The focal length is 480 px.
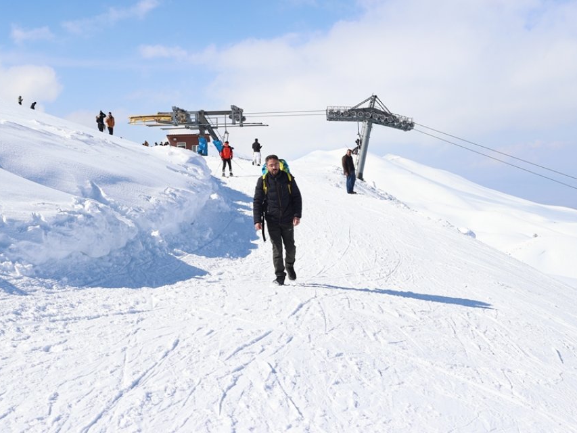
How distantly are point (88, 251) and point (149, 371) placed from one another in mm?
3765

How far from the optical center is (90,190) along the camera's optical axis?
953cm

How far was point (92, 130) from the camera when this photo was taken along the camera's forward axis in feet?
66.5

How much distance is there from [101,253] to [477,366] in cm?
581

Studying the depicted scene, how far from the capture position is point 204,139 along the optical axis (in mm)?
30289

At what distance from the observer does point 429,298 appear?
26.6 ft

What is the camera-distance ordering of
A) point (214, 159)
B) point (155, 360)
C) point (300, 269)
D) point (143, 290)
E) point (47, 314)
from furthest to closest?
point (214, 159) → point (300, 269) → point (143, 290) → point (47, 314) → point (155, 360)

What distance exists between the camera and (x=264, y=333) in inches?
221

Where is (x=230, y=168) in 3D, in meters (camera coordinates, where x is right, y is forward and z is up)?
(-2.63, 21.74, 2.19)

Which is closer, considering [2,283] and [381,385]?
[381,385]

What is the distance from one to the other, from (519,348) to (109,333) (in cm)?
527

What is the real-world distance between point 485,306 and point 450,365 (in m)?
3.00

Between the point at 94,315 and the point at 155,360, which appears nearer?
the point at 155,360

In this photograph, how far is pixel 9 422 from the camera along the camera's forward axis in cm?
358

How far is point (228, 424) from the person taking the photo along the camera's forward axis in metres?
3.83

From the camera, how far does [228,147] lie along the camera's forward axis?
2096 cm

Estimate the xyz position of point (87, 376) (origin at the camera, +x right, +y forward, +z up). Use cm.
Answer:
(-181, 433, -144)

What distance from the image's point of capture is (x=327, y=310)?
6.68 m

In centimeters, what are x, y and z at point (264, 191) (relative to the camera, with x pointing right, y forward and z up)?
(-39, 768, 41)

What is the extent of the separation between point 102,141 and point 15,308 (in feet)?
34.1

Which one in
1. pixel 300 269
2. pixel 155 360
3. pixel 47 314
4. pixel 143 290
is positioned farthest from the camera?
pixel 300 269

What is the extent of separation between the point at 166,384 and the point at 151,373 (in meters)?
0.26
